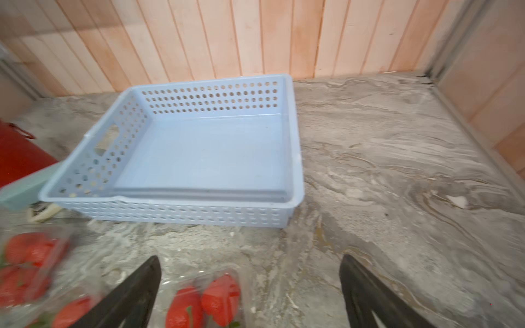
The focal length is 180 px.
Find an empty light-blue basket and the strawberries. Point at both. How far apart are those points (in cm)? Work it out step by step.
Empty light-blue basket: at (181, 210), depth: about 24.6 cm
Strawberries: at (215, 295), depth: about 20.0 cm
Gap across the image: about 9.3 cm
Depth gap = 24.6 - 20.0 = 4.6 cm
Straight-line distance = sqrt(gap across the image^2 + depth gap^2) = sqrt(9.3^2 + 4.6^2) = 10.4 cm
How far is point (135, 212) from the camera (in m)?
0.269
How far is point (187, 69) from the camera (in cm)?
53.1
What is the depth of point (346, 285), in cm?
9.4
